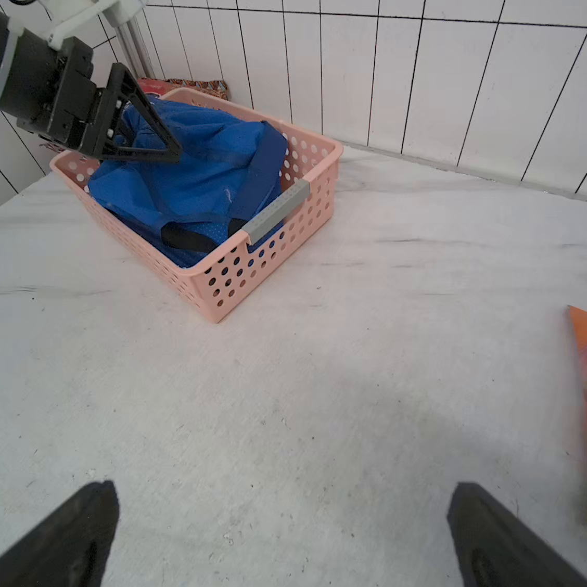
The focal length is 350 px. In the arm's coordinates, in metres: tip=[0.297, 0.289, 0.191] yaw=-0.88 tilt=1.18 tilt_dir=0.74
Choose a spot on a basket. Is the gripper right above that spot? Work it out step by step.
Basket: pixel (217, 289)
Spot straight below the gripper: (313, 573)
Gap right in the picture ≈ -0.075 m
Gap up in the picture ≈ 0.188 m
Picture right, in the arm's axes = (cos(yaw), sin(yaw)) = (cos(-0.88), sin(-0.88)) = (0.637, -0.771)
Picture up, in the arm's axes = (-sin(yaw), cos(yaw)) = (0.771, 0.637)
Move = gap right · picture right + gap up · picture up = -0.075 · (0.637, -0.771) + 0.188 · (0.771, 0.637) = (0.097, 0.178) m
Target = tip + move = (0.297, 0.289) + (0.097, 0.178) = (0.394, 0.467) m
Length of the move = √(0.097² + 0.178²) = 0.203 m
Lined up (within 0.02 m)? 0.203 ≥ 0.02, so no
